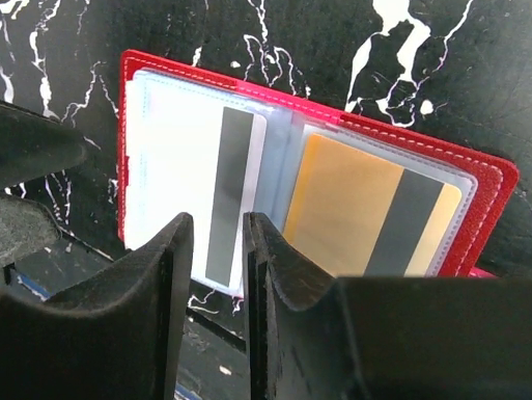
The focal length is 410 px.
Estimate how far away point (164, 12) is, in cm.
16.8
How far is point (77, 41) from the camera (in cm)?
19.7
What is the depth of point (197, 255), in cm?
19.2
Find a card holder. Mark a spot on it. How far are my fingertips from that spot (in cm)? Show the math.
Where the fingertips would meet: at (217, 219), depth ≈ 14.9 cm
Card holder: at (373, 197), depth ≈ 14.1 cm
Forward = object depth − fingertip depth = 14.1 − 14.9 = -0.8 cm
Right of the fingertips ≈ 5.5 cm
Down from the fingertips ≈ -0.8 cm
Straight-line distance = √(forward² + right² + down²) = √((-0.8)² + 5.5² + (-0.8)²) = 5.6 cm
